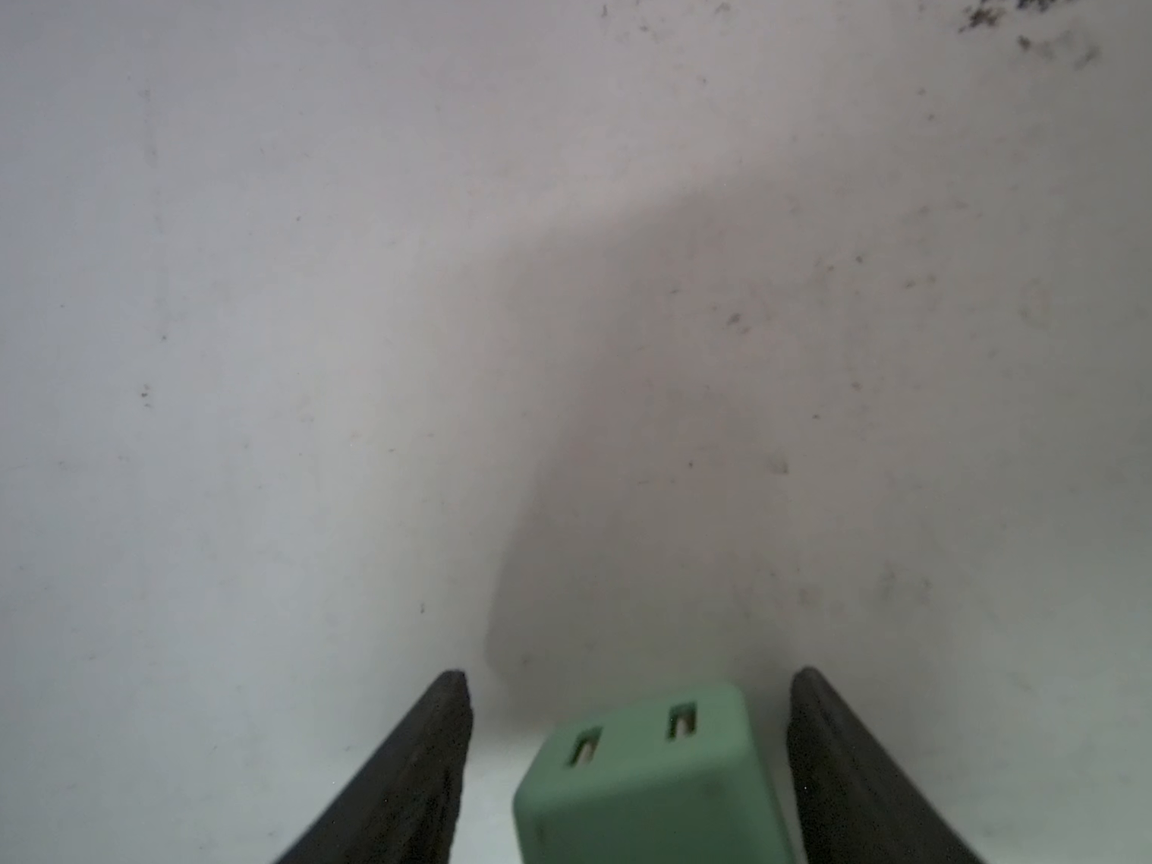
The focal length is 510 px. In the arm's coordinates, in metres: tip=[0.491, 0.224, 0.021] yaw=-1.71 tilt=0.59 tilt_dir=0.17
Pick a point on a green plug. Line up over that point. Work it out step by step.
Green plug: pixel (643, 775)
Going straight down, the gripper lands at: (622, 695)
Offset right in the picture ≈ 0.007 m
Offset up in the picture ≈ -0.002 m
Picture right, in the arm's axes = (cos(yaw), sin(yaw)) = (cos(-1.71), sin(-1.71)) = (-0.139, -0.990)
Picture up, in the arm's axes = (-sin(yaw), cos(yaw)) = (0.990, -0.139)
Move = offset right · picture right + offset up · picture up = 0.007 · (-0.139, -0.990) + (-0.002) · (0.990, -0.139) = (-0.003, -0.007) m
New position = tip + move = (0.491, 0.224) + (-0.003, -0.007) = (0.488, 0.217) m
Length of the move = √((-0.003)² + (-0.007)²) = 0.008 m
Already lined up (within 0.02 m)? 0.008 < 0.02, so yes
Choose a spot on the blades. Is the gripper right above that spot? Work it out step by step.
Blades: pixel (680, 720)
Going straight down, the gripper lands at: (622, 695)
Offset right in the picture ≈ 0.011 m
Offset up in the picture ≈ -0.001 m
Picture right, in the arm's axes = (cos(yaw), sin(yaw)) = (cos(-1.71), sin(-1.71)) = (-0.139, -0.990)
Picture up, in the arm's axes = (-sin(yaw), cos(yaw)) = (0.990, -0.139)
Move = offset right · picture right + offset up · picture up = 0.011 · (-0.139, -0.990) + (-0.001) · (0.990, -0.139) = (-0.003, -0.011) m
New position = tip + move = (0.491, 0.224) + (-0.003, -0.011) = (0.488, 0.213) m
Length of the move = √((-0.003)² + (-0.011)²) = 0.011 m
Lined up (within 0.02 m)? 0.011 < 0.02, so yes
